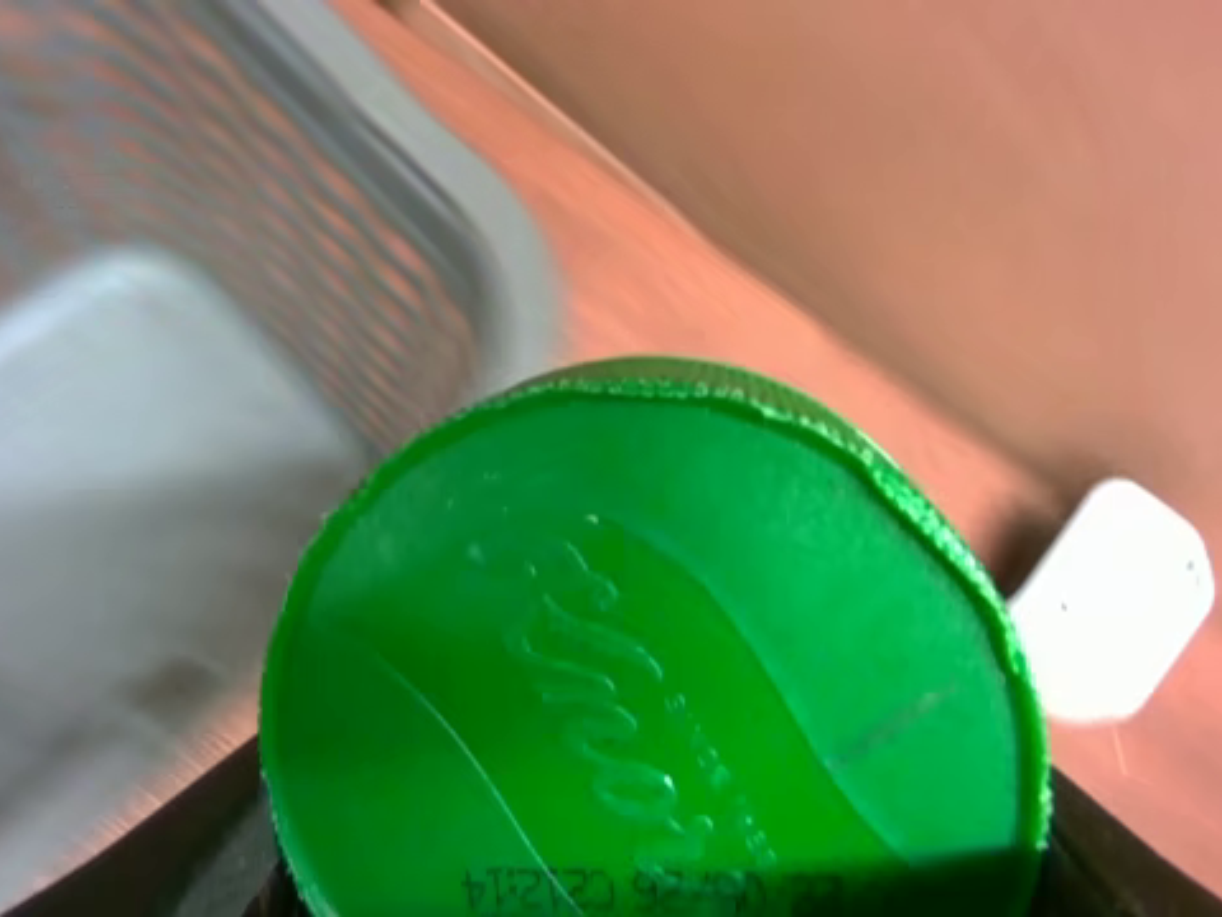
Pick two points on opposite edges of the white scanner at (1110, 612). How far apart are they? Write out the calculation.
Actual size: about 10.8 cm
Endpoints: (1039, 562), (1178, 661)
Size in the image = sqrt((1178 - 1039)^2 + (661 - 562)^2) = 171 px
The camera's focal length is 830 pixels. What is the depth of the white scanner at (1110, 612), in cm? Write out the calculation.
Distance from the camera = focal length * actual size / size in the image = 830 * 10.8 / 171 = 52.4 cm
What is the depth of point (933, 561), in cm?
6.3
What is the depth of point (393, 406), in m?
0.406
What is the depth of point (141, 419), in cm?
45.4
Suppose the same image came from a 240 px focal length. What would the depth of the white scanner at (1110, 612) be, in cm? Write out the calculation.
Distance from the camera = focal length * actual size / size in the image = 240 * 10.8 / 171 = 15.2 cm
